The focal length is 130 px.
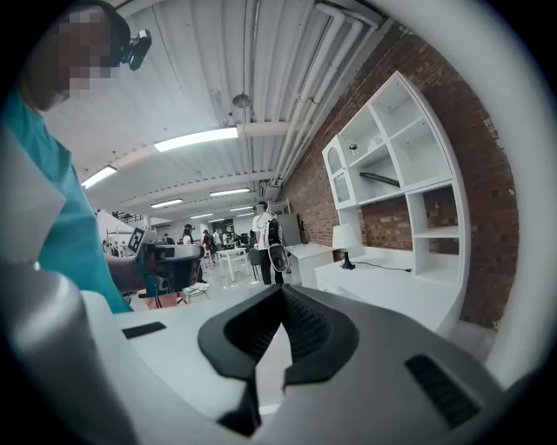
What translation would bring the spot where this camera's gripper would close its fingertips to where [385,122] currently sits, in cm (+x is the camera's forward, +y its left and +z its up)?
(48.9, -68.7, 70.6)

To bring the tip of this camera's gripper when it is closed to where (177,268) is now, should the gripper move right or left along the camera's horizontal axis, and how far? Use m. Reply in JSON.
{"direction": "left", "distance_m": 0.204}

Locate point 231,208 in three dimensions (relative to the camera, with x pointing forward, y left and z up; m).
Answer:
(4.446, 1.767, 0.498)

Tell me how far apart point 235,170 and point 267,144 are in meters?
1.273

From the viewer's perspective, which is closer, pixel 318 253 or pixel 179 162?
pixel 318 253

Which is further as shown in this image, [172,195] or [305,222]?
[172,195]

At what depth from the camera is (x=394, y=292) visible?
49.6 centimetres

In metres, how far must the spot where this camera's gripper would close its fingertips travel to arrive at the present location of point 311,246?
2.395

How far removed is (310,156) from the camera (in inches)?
86.45

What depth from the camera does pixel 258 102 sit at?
1441 millimetres

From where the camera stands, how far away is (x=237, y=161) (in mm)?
2873

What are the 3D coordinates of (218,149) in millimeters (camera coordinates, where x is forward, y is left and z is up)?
(2287, 1242, 1443)

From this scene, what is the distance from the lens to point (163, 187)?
9.925 feet

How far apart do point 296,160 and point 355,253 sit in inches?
87.35

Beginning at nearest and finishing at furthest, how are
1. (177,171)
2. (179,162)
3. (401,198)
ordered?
(401,198), (179,162), (177,171)

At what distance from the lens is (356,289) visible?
2.141 feet

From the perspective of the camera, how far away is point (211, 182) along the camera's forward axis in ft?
11.312

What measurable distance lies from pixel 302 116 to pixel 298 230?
7.991ft

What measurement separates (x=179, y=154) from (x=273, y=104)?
6.469 feet

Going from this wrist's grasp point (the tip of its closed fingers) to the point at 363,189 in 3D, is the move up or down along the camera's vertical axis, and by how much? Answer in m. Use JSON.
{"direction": "up", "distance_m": 0.333}

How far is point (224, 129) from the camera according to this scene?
4.537 ft

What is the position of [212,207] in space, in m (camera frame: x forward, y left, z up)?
(4.366, 2.439, 0.536)

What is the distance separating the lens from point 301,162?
8.521 feet

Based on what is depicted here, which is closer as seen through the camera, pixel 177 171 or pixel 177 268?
pixel 177 268

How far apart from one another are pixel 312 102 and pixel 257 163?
88.10 inches

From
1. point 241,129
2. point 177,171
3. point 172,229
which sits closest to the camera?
point 241,129

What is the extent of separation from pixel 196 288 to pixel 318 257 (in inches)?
73.25
